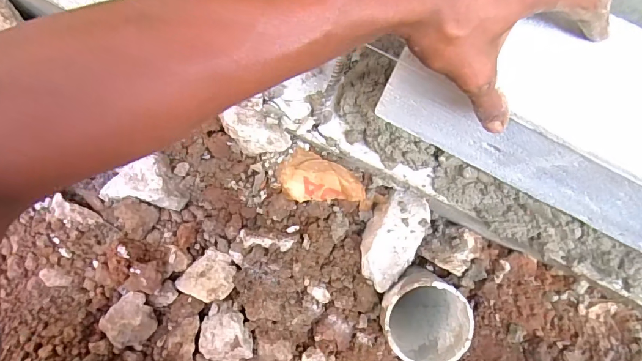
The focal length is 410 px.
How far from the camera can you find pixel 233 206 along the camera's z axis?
59.5 centimetres

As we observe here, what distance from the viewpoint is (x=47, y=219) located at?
1.841 feet

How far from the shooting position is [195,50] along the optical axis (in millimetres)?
194

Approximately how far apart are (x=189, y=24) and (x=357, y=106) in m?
0.342

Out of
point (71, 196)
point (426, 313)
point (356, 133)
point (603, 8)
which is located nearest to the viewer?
point (603, 8)

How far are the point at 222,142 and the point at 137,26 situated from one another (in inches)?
15.95

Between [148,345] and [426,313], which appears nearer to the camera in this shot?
[148,345]

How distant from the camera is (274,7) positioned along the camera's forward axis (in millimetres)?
203

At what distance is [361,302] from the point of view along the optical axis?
57.3cm

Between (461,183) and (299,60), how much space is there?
37.2cm

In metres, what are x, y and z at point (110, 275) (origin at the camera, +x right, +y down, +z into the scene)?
(-0.285, 0.128, 0.560)

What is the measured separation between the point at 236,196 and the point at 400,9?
0.422 metres

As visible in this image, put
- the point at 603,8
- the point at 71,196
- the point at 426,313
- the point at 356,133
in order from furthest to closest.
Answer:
the point at 426,313 > the point at 71,196 > the point at 356,133 > the point at 603,8

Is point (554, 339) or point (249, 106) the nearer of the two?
point (249, 106)

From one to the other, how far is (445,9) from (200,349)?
0.518m

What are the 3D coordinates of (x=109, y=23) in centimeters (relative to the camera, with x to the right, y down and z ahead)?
(-9.2, -6.8, 18.0)

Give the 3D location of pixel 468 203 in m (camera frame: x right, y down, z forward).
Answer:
(0.191, 0.030, 0.536)

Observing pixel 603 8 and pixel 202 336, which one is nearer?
pixel 603 8

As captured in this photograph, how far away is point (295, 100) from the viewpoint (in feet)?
1.800

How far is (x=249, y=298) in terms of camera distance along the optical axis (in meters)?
0.571

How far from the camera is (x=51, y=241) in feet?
1.828

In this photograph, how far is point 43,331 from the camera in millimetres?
559

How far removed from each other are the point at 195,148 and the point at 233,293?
0.700 feet
